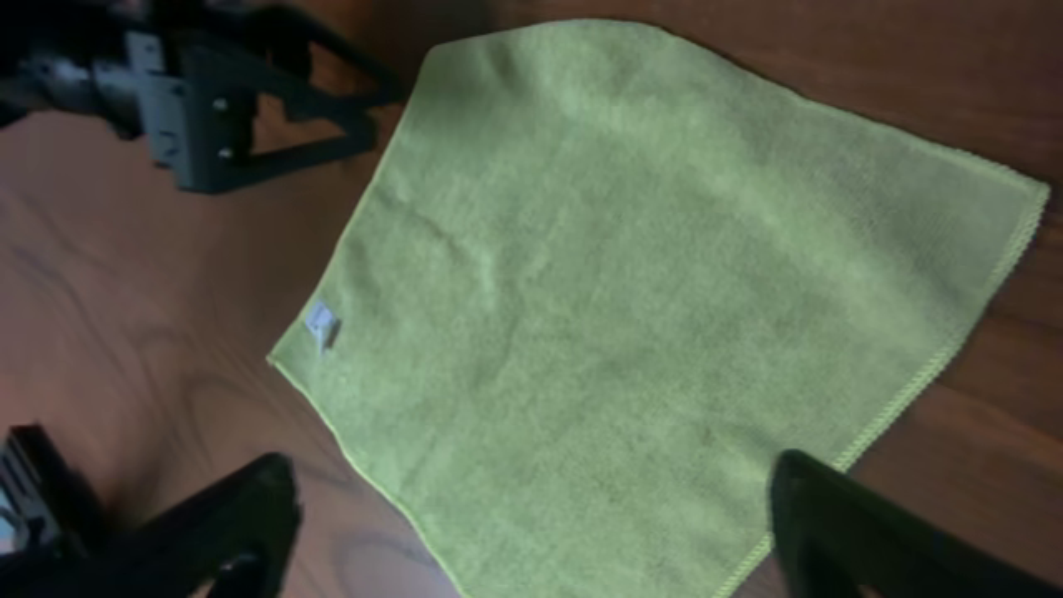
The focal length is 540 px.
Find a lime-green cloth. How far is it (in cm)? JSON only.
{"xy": [670, 268], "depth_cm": 25.6}
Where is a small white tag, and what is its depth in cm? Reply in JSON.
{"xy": [323, 324], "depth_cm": 36.8}
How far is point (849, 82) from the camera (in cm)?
22.7
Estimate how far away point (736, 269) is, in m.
0.24
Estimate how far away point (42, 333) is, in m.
0.58
